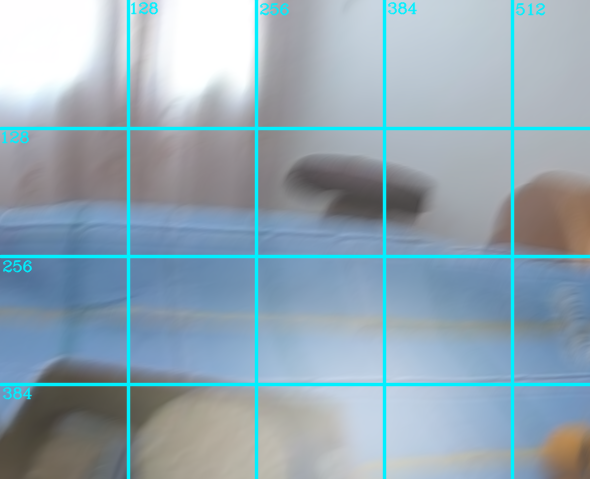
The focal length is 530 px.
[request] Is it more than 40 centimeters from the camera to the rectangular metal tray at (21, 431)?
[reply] Nope
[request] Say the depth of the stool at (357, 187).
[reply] ~213.5 centimeters
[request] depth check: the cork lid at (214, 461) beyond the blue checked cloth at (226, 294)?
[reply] Nope
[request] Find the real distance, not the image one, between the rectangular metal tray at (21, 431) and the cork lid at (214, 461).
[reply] ~14.8 centimeters
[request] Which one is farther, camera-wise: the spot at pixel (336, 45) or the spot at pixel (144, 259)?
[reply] The spot at pixel (336, 45)
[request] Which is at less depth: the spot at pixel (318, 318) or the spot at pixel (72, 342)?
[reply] The spot at pixel (72, 342)
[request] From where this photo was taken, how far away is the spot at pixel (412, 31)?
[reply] ~244.0 centimeters
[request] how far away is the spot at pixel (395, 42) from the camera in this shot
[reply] ~247.6 centimeters
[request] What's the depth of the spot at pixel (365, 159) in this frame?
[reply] ~263.4 centimeters
